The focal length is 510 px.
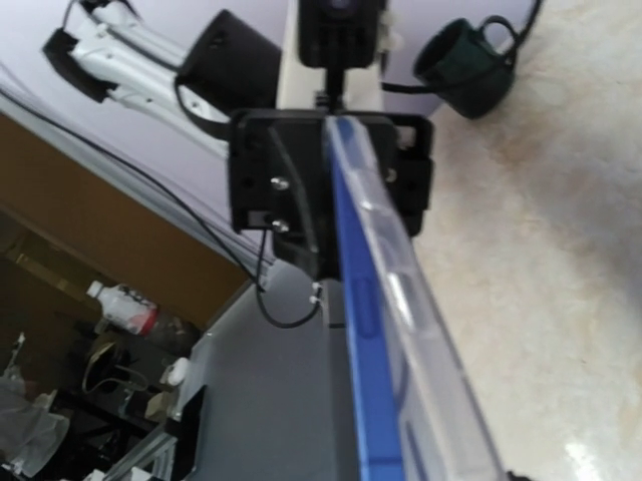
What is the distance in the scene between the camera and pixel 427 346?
97 millimetres

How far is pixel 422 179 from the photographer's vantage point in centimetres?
25.5

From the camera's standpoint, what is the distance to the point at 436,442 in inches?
3.23

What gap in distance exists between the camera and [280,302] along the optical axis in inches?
29.17

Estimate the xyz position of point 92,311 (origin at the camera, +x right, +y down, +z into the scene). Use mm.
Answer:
(-1953, 616, 4242)

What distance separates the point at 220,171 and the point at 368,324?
70.1 centimetres

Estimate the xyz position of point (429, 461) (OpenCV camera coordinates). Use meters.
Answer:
(0.019, 0.038, 0.082)

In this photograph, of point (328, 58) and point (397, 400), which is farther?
point (328, 58)

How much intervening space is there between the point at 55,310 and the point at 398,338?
180.45 inches

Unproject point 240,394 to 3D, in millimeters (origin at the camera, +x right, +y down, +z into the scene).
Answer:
(-103, 208, 674)

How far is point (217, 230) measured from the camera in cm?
82.8

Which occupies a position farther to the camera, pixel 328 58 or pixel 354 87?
pixel 354 87

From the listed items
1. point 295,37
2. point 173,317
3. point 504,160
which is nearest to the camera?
point 295,37

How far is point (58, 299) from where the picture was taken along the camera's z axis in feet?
13.381

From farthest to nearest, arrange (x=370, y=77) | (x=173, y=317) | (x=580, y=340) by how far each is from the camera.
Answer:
(x=173, y=317) > (x=580, y=340) > (x=370, y=77)

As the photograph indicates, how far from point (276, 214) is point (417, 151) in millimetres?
78

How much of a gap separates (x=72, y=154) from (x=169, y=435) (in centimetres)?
46.3

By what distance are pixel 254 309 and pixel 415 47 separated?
46.9cm

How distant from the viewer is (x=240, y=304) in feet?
2.923

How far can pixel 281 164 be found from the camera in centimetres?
21.2

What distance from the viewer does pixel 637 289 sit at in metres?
0.285

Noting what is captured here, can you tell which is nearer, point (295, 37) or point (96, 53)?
point (295, 37)

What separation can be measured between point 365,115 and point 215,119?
0.554 ft
